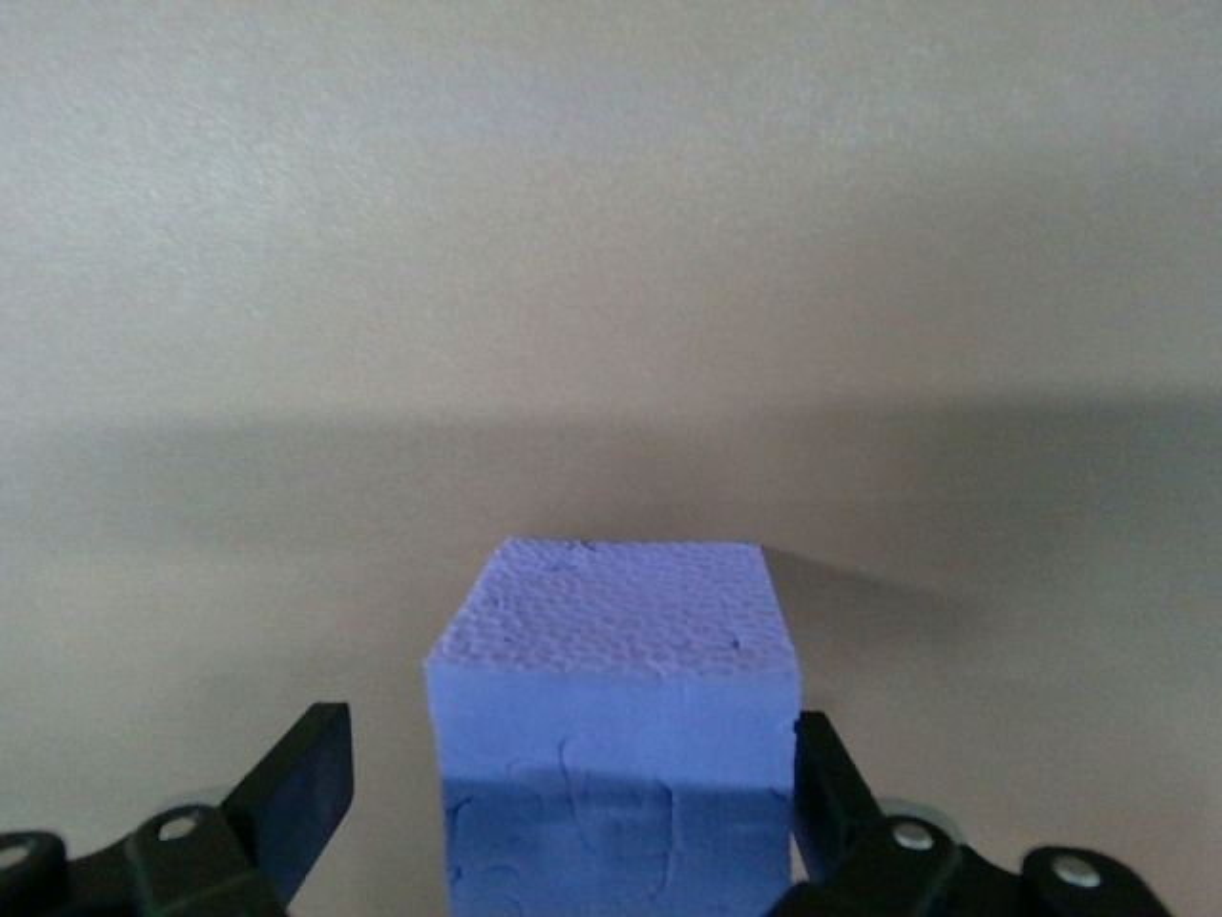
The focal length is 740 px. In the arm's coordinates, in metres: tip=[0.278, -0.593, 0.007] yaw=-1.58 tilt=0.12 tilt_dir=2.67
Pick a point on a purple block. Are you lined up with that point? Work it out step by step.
Purple block: pixel (608, 726)
Going straight down, the gripper lands at: (570, 746)
Offset right in the image ~ 0.012 m
Offset up in the image ~ 0.031 m
Image right, in the arm's axes = (cos(yaw), sin(yaw)) = (cos(-1.58), sin(-1.58)) = (-0.009, -1.000)
Image up, in the arm's axes = (-sin(yaw), cos(yaw)) = (1.000, -0.009)
Move = offset right * image right + offset up * image up = 0.012 * (-0.009, -1.000) + 0.031 * (1.000, -0.009) = (0.031, -0.012) m
New position = tip + move = (0.278, -0.593) + (0.031, -0.012) = (0.309, -0.605) m
Distance to move = sqrt(0.031**2 + (-0.012)**2) = 0.033 m
Lined up (within 0.02 m)? 0.033 >= 0.02, so no
